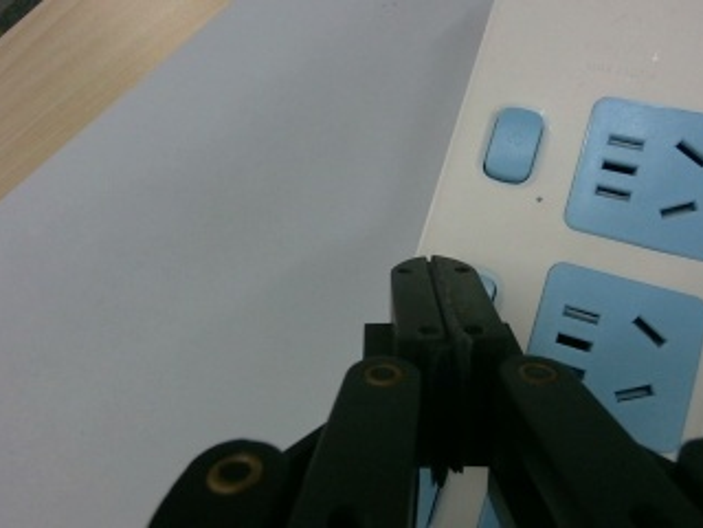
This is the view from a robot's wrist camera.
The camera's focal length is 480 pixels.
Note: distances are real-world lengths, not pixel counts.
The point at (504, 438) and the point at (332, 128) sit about 124 mm from each other.
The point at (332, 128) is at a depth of 165 mm.
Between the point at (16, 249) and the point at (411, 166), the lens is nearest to the point at (411, 166).
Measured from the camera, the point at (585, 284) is 104 mm away.
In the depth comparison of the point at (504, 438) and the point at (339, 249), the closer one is the point at (504, 438).
